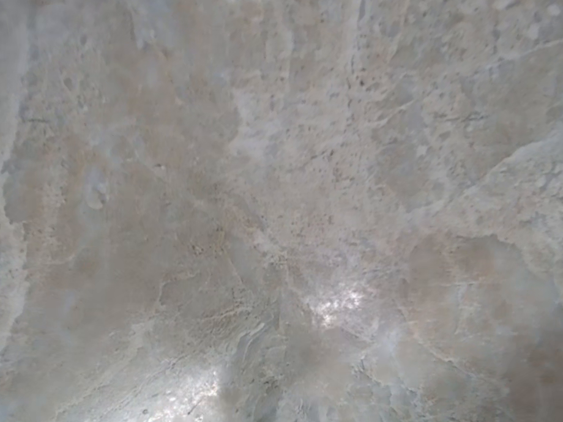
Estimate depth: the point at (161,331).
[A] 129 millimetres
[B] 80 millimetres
[A]
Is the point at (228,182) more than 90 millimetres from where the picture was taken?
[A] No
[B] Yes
[B]
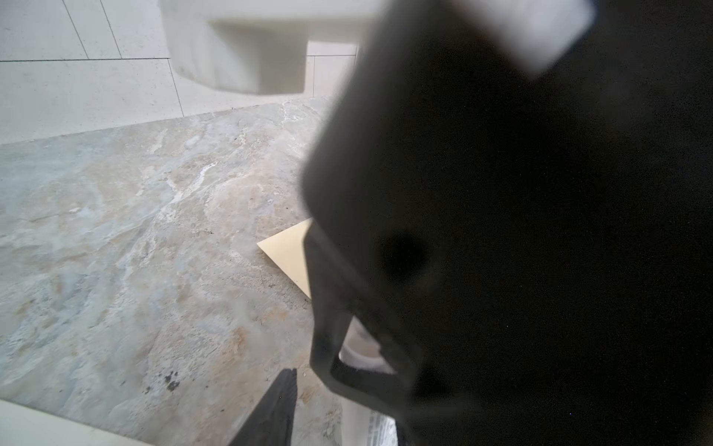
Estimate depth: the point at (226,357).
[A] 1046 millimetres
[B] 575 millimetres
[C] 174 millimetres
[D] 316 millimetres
[C]
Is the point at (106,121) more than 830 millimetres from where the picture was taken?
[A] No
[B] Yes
[A]
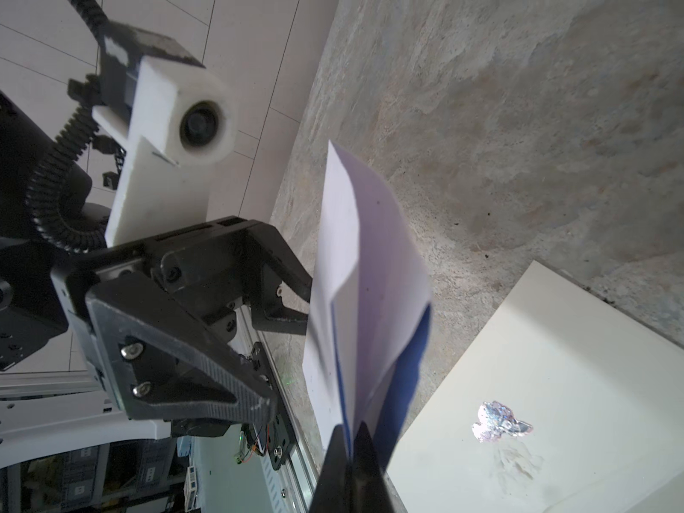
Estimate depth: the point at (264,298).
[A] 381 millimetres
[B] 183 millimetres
[B]
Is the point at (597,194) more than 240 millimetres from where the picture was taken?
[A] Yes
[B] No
[B]
